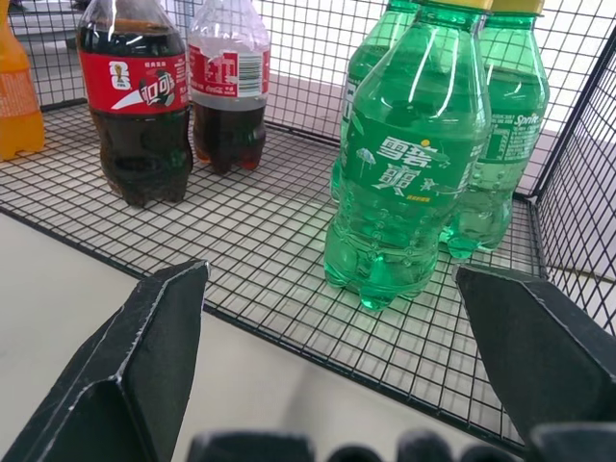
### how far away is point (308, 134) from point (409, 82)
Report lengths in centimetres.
~28.8 cm

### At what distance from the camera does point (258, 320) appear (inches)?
~7.9 in

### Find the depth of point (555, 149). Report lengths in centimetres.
~34.0 cm

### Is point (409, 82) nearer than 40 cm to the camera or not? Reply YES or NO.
YES

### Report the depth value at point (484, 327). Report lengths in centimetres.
~8.9 cm

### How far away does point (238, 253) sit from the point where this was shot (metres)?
~0.248 m

